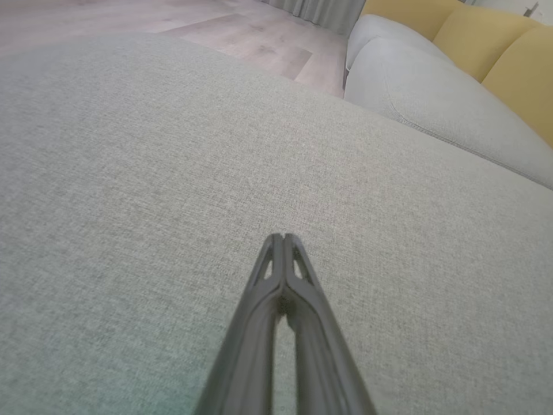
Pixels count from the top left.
Question: How far does the camera sit from the surface at 146,166? Give it in mm. A rough figure will do. Leave out the unit.
Answer: 178

Question: Work out how far the surface at 192,275 is from the surface at 285,245. Give it in mm. A rough figure will do. Leave out the unit.
Answer: 65

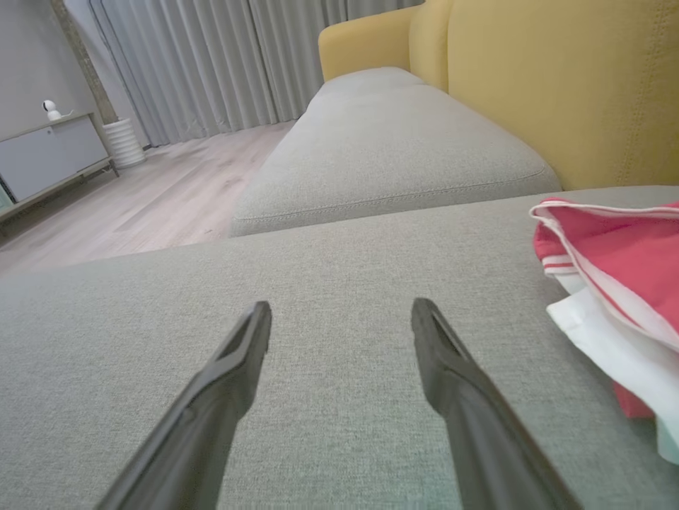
Question: How far does the camera sit from the surface at 661,62? Give it in mm. A rough figure will do. Leave out the unit.
Answer: 395

Question: Work out how far the surface at 392,226 is from the surface at 661,62. Give it in mm. A rough figure will do. Leave out the unit.
Answer: 364

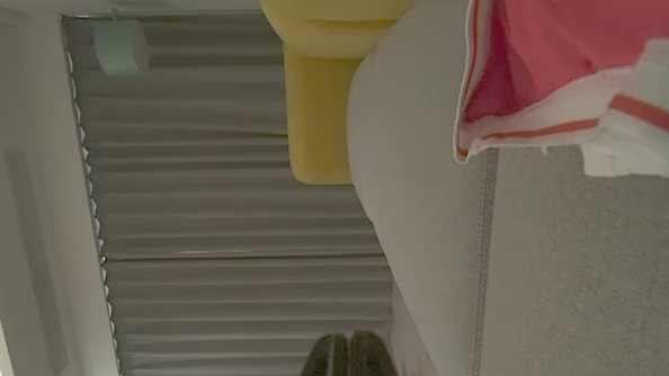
Question: How far does the camera sit from the surface at 42,305? Give it in mm. A rough figure will do. Leave out the unit.
Answer: 3556

Question: Work out how far the surface at 610,53 is from the surface at 186,220. Give it in mm. A rough figure will do. Leave out the unit.
Answer: 3755

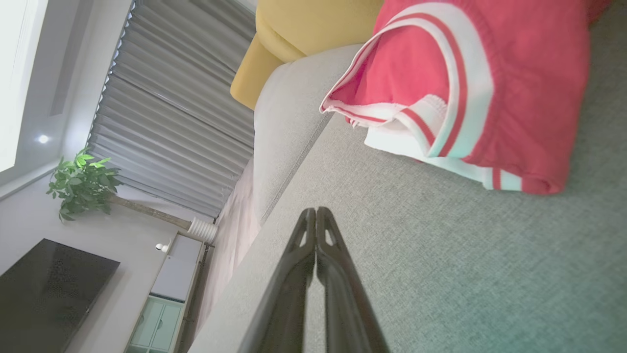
Question: How far does the camera sit from the surface at 129,264? Give it in mm. A rough figure will do. Leave out the unit.
Answer: 2564

Question: Work out how far the surface at 394,101 is from the surface at 129,264. Give it in mm. A rough figure will do. Leave out the unit.
Answer: 3247

